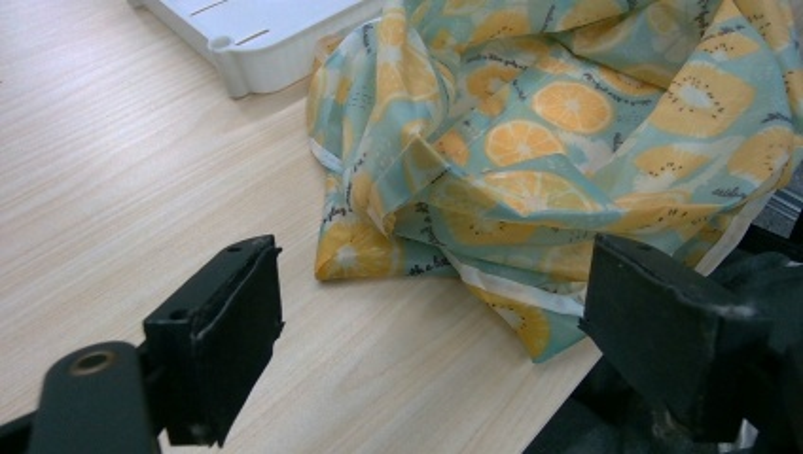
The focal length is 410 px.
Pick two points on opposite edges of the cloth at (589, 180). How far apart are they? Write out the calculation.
Real size ≈ 20.9 cm
Opposite edges: (328, 180), (788, 180)
Apparent size = 788 - 328 = 460 px
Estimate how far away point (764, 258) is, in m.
0.269
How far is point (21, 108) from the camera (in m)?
0.269
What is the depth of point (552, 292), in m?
0.169
